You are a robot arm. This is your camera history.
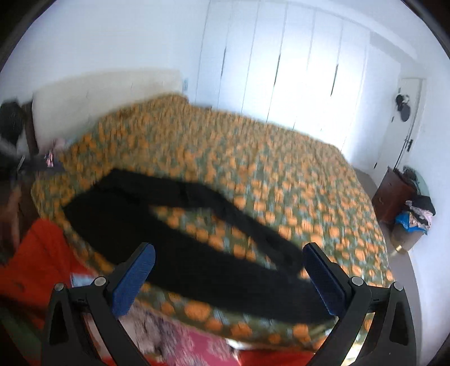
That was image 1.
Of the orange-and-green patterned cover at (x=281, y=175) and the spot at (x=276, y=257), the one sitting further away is the orange-and-green patterned cover at (x=281, y=175).
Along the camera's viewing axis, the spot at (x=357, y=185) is 88.5 cm out.
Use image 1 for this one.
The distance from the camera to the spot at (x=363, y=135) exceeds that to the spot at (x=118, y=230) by 161.5 cm.
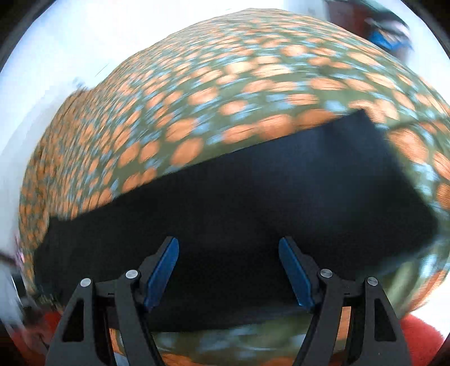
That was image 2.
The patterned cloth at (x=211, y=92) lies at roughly 24.4 cm from the camera.
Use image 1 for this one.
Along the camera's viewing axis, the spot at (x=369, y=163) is 228.2 cm out.
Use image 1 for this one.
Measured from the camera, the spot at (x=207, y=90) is 229.1 cm away.
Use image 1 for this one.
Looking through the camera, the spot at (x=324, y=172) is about 94.5 cm away.
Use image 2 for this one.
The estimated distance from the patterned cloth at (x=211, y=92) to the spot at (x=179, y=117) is 6.5 cm.
